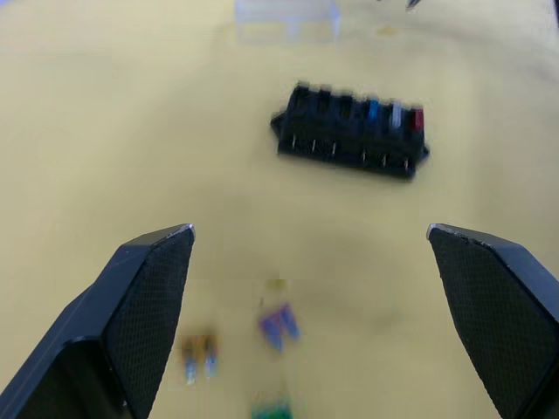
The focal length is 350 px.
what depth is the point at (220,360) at about 14.7 centimetres
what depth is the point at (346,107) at about 22.3 centimetres
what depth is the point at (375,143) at about 21.4 centimetres
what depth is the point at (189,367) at about 14.4 centimetres
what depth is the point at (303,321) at about 15.7 centimetres
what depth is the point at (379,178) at about 22.7 centimetres
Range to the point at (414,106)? about 26.5 centimetres
